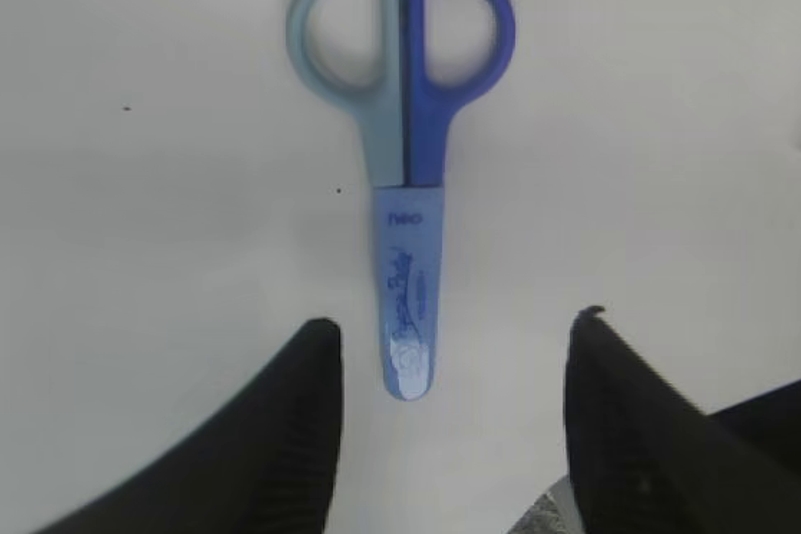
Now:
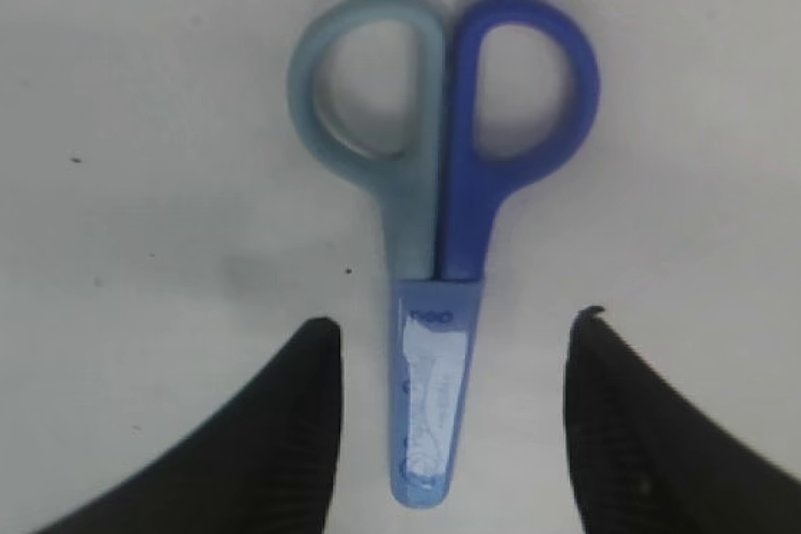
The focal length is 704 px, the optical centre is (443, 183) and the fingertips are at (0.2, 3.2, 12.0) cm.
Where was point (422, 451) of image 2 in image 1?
[408, 342]
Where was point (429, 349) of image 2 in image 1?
[406, 247]
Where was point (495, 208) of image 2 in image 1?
[448, 125]
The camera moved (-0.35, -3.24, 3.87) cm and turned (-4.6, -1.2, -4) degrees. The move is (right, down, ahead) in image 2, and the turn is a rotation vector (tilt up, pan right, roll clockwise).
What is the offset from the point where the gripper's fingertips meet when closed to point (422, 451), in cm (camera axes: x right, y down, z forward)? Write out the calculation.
Same point in image 1: (408, 342)
Lens distortion: small
Without the rotation = (408, 342) rotated by (4.6, 1.2, 4) degrees = (414, 281)
Parallax in y = 281 - 451 = -170 px
Pixels from centre = 281 - 183 = 98 px
Depth = (focal length × move down - pixels from centre × move ahead) / parallax = (704 × (-3.24) - 98 × 3.87) / (-170) = (-2280.96 - 379.26) / (-170) = -2660.22 / (-170) = 15.6 cm
Right of the camera = (x - centre x) × depth / focal length = (422 - 443) × 15.6 / 704 = -0.5 cm
Down from the camera = (y - centre y) × depth / focal length = (451 - 183) × 15.6 / 704 = 5.9 cm
Offset = (right, down, depth) - fingertips = (-0.5, 5.9, 15.6) - (0.2, 3.2, 12.0) = (-0.7, 2.7, 3.6) cm
Is that point where the fingertips would close? no
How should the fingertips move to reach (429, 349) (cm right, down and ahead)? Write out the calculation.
Same point in image 1: (406, 247)
Lens distortion: small
Without the rotation = (406, 247) rotated by (4.6, 1.2, 4) degrees = (418, 188)
Parallax in y = 188 - 349 = -161 px
Pixels from centre = 188 - 183 = 5 px
Depth = (focal length × move down - pixels from centre × move ahead) / parallax = (704 × (-3.24) - 5 × 3.87) / (-161) = (-2280.96 - 19.35) / (-161) = -2300.31 / (-161) = 14.3 cm
Right of the camera = (x - centre x) × depth / focal length = (429 - 443) × 14.3 / 704 = -0.3 cm
Down from the camera = (y - centre y) × depth / focal length = (349 - 183) × 14.3 / 704 = 3.4 cm
Offset = (right, down, depth) - fingertips = (-0.3, 3.4, 14.3) - (0.2, 3.2, 12.0) = (-0.5, 0.2, 2.3) cm
Is that point where the fingertips would close? no
